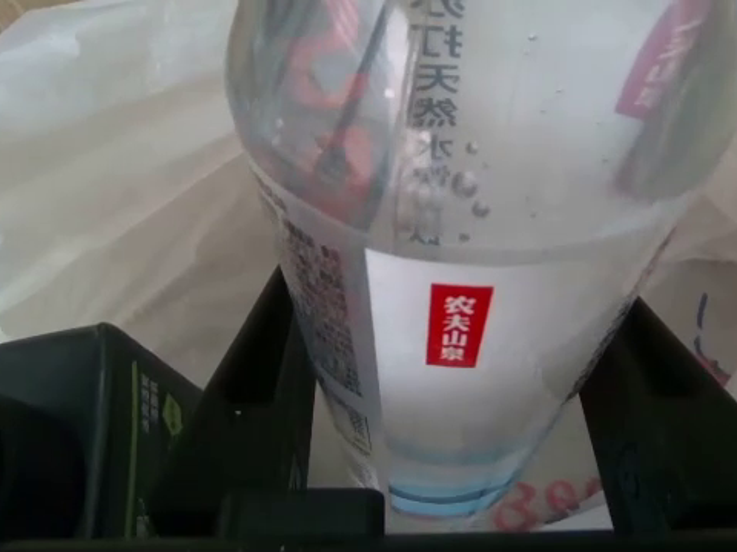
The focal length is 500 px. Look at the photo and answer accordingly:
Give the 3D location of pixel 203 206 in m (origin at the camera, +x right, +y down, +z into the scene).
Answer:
(-0.074, -0.031, 0.228)

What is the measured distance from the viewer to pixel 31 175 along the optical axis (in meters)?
0.15

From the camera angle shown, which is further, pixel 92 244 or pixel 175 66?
pixel 92 244

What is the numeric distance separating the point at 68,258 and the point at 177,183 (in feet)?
0.16

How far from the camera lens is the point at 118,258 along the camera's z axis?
20.5 centimetres

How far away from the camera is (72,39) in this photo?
0.453 ft

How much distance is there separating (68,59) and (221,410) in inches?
4.56

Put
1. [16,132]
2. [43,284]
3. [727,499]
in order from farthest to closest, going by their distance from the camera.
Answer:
[43,284] > [16,132] > [727,499]

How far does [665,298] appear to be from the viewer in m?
0.20

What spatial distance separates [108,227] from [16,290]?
36 mm

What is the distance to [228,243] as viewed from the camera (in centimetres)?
22.2

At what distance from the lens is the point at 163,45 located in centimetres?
14.9

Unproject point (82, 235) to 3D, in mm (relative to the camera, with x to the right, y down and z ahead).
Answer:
(-103, -15, 185)

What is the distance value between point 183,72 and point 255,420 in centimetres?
11.9

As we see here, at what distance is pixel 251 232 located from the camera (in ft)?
0.73

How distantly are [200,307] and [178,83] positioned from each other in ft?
0.30

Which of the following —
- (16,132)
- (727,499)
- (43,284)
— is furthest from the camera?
(43,284)

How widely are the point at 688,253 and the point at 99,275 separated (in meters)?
0.25

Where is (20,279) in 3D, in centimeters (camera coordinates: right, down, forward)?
(-11.7, 0.1, 17.4)

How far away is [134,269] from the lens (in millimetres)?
210

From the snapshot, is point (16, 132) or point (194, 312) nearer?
point (16, 132)

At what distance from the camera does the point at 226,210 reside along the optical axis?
0.23 meters

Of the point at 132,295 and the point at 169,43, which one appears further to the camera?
the point at 132,295
